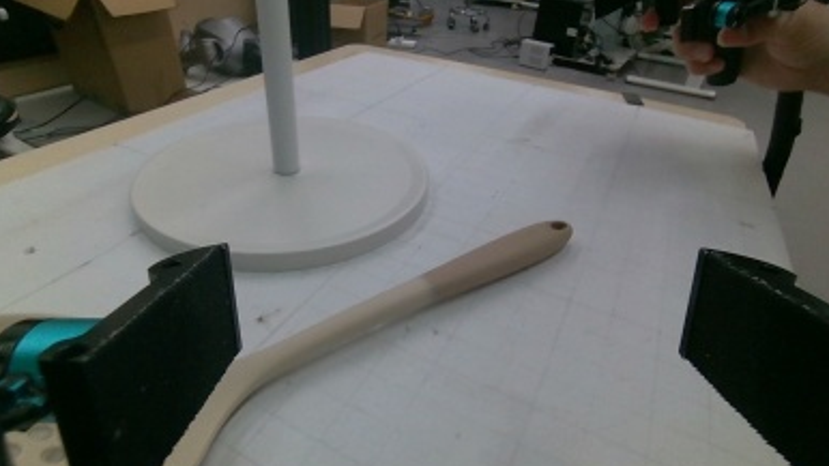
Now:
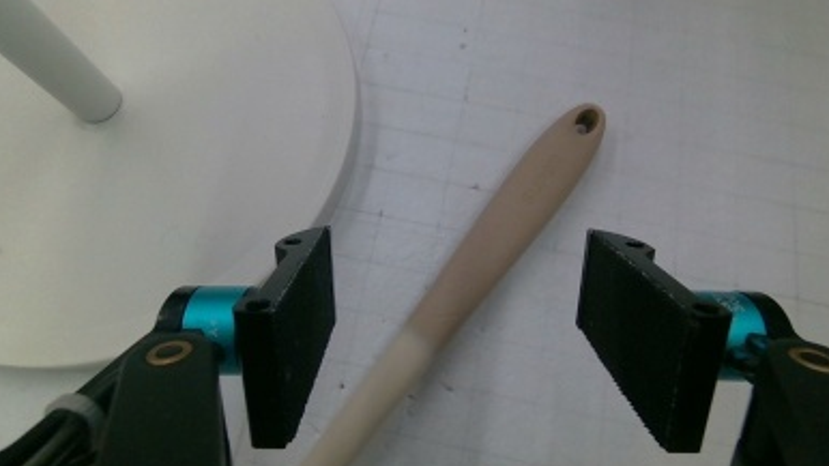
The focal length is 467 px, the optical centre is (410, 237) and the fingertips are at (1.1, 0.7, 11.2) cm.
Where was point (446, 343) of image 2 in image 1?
[441, 297]
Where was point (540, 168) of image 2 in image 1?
[523, 235]
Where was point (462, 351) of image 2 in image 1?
[451, 314]
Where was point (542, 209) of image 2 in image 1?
[520, 252]
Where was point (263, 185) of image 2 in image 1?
[355, 213]
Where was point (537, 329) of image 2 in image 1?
[506, 318]
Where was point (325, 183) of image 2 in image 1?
[392, 219]
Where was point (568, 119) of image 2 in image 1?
[546, 223]
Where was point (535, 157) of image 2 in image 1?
[521, 231]
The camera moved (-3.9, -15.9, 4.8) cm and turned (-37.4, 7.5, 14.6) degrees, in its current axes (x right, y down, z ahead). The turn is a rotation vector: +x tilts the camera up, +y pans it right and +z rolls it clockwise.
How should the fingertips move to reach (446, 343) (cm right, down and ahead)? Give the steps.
In image 1: (441, 297)
Lens distortion: small
Corrected for the turn = (441, 297) rotated by (37.4, -7.5, -14.6) degrees = (350, -33)
Shift in y = -33 - 343 = -376 px
Pixels from centre = -33 - 237 = -270 px
Depth = (focal length · move down - pixels from centre · move ahead) / shift = (467 · (-15.9) - (-270) · 4.8) / (-376) = (-7425.3 - (-1296)) / (-376) = -6129.3 / (-376) = 16.3 cm
Right of the camera = (x - centre x) · depth / focal length = (446 - 410) · 16.3 / 467 = 1.3 cm
Down from the camera = (y - centre y) · depth / focal length = (343 - 237) · 16.3 / 467 = 3.7 cm
Offset = (right, down, depth) - fingertips = (1.3, 3.7, 16.3) - (1.1, 0.7, 11.2) = (0.2, 3.0, 5.1) cm
Would closing now pinch that exact spot? no
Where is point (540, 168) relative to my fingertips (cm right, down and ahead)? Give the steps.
In image 1: (523, 235)
Lens distortion: small
Corrected for the turn = (523, 235) rotated by (37.4, -7.5, -14.6) degrees = (429, -146)
Shift in y = -146 - 168 = -314 px
Pixels from centre = -146 - 237 = -383 px
Depth = (focal length · move down - pixels from centre · move ahead) / shift = (467 · (-15.9) - (-383) · 4.8) / (-314) = (-7425.3 - (-1838.4)) / (-314) = -5586.9 / (-314) = 17.8 cm
Right of the camera = (x - centre x) · depth / focal length = (540 - 410) · 17.8 / 467 = 5.0 cm
Down from the camera = (y - centre y) · depth / focal length = (168 - 237) · 17.8 / 467 = -2.6 cm
Offset = (right, down, depth) - fingertips = (5.0, -2.6, 17.8) - (1.1, 0.7, 11.2) = (3.9, -3.3, 6.6) cm
Would closing now pinch that exact spot? no
